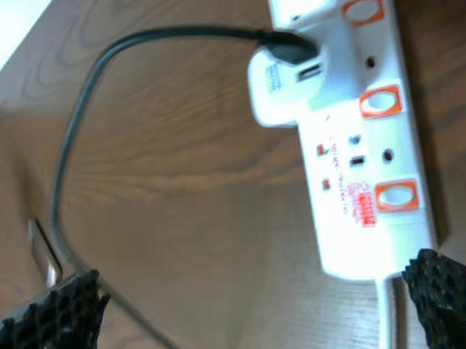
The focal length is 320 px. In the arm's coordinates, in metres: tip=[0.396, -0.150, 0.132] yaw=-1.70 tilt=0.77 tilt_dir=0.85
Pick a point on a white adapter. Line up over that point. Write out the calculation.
White adapter: pixel (341, 98)
Where the gripper would land: (368, 228)
Gap right in the picture: about -0.006 m
Gap up in the picture: about 0.073 m
Picture right, in the arm's axes = (cos(yaw), sin(yaw)) = (cos(-1.70), sin(-1.70)) = (-0.129, -0.992)
Picture up, in the arm's axes = (-sin(yaw), cos(yaw)) = (0.992, -0.129)
Move = gap right * picture right + gap up * picture up = -0.006 * (-0.129, -0.992) + 0.073 * (0.992, -0.129) = (0.073, -0.003) m
Goal = tip + move = (0.396, -0.150) + (0.073, -0.003) = (0.469, -0.153) m
Distance to move = sqrt(0.073^2 + (-0.003)^2) = 0.073 m
Lined up to begin with (within 0.02 m)? 0.073 >= 0.02, so no
